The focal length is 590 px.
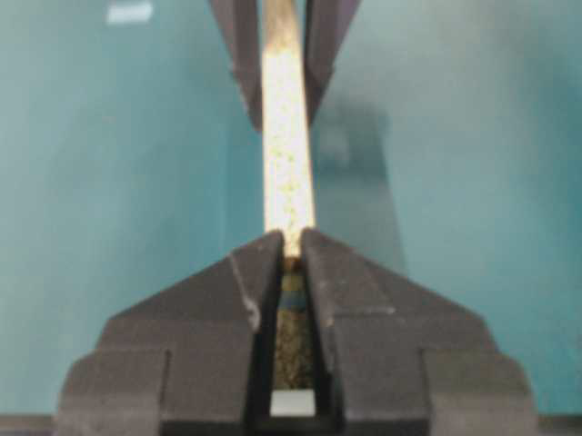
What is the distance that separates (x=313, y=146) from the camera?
0.832ft

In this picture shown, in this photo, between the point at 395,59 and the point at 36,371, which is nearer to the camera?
the point at 36,371

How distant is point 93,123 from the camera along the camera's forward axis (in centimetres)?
26.8

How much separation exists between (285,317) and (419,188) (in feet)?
0.336

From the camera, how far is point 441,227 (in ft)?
0.741

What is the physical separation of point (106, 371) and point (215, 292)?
2.7 centimetres

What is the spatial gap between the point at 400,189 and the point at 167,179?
0.096 metres

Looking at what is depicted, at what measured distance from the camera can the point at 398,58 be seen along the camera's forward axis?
28.7 centimetres

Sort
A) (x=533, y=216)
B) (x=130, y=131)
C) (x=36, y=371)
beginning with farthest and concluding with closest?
(x=130, y=131) > (x=533, y=216) > (x=36, y=371)

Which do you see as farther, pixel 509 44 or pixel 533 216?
pixel 509 44

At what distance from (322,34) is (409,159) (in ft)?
0.268

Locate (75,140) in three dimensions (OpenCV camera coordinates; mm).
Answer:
(-94, -38, 261)

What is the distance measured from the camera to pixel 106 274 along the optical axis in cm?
21.8

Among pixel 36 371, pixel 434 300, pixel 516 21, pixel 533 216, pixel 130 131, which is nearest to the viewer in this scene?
pixel 434 300

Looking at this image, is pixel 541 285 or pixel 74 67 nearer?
pixel 541 285

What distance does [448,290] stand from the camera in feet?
0.687

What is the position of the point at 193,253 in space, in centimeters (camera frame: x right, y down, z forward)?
(-3.5, 1.0, 22.3)

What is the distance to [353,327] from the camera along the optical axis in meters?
0.083

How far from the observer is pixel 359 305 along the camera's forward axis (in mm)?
90

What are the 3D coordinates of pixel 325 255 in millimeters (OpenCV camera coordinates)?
(8, 6, 117)

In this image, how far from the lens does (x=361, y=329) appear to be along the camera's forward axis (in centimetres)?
8.2

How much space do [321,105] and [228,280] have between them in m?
0.179

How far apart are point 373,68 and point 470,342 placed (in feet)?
0.734
